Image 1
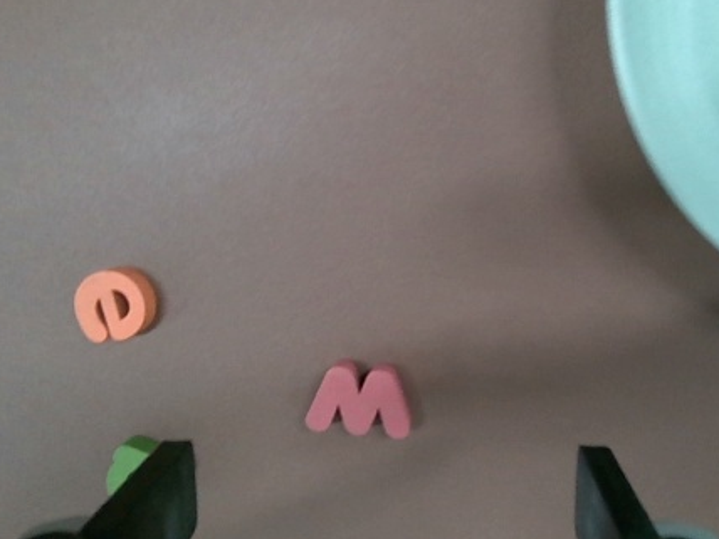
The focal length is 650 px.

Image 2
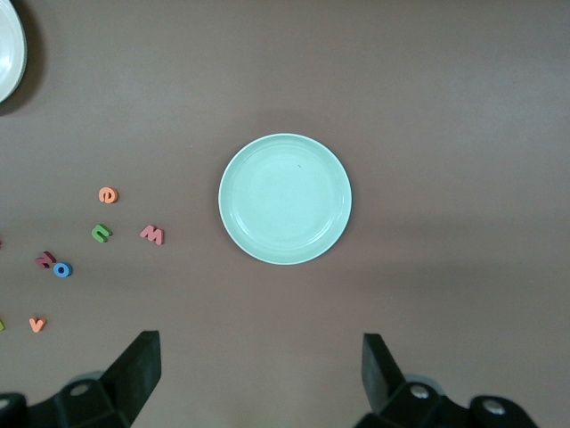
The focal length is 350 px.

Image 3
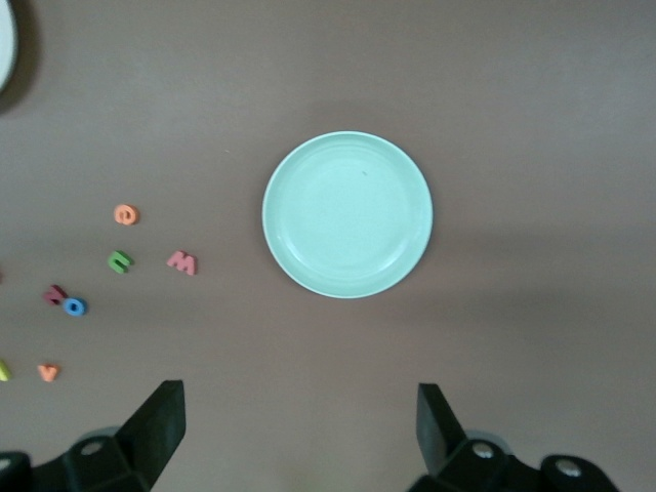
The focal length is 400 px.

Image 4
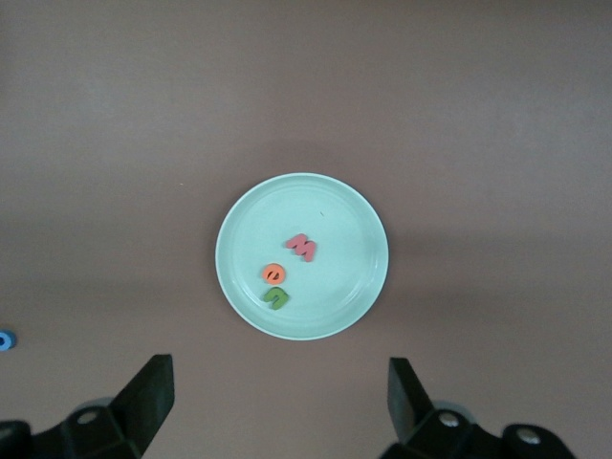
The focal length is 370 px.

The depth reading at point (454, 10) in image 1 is two hundred two millimetres.
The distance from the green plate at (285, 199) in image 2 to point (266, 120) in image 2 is one hundred twenty-one millimetres.
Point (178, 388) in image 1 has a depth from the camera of two hundred forty-five millimetres.
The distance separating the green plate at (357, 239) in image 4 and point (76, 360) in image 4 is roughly three hundred eighty-five millimetres.
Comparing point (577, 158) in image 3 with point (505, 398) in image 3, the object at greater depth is point (505, 398) in image 3.
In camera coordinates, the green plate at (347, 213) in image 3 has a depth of four hundred eighty-five millimetres.
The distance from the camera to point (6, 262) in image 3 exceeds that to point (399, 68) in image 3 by seventy-eight millimetres.
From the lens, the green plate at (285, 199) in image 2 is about five hundred thirty-five millimetres away.
